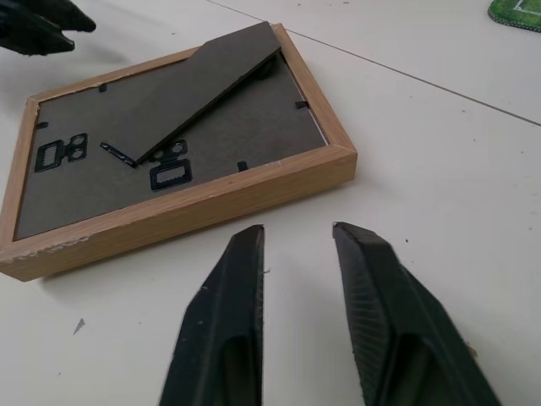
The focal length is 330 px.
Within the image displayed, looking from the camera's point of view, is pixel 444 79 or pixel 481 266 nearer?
pixel 481 266

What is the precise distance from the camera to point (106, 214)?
0.144 m

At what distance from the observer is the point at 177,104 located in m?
0.176

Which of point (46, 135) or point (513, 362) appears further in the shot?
point (46, 135)

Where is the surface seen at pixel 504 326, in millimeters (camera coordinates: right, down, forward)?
(83, 44, 116)

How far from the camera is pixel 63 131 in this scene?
0.185 meters

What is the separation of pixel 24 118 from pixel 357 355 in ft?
0.728

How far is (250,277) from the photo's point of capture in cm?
6.9

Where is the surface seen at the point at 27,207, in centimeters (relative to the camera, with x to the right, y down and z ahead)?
(-11.2, 0.2, 15.5)

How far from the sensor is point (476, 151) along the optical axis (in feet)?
0.519

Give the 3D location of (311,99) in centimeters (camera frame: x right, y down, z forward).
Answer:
(2.3, -5.2, 16.6)

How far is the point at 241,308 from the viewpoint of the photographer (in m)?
0.063

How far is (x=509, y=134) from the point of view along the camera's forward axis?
0.161 m

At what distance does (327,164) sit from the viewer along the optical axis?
5.62 inches

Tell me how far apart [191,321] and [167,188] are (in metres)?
0.094

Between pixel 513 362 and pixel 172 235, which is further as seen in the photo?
pixel 172 235

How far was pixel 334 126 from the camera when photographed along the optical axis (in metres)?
0.153

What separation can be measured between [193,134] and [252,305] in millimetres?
121

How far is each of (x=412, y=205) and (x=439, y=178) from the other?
2.1cm

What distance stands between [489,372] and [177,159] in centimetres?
14.7

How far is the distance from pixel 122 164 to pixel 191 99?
50 millimetres
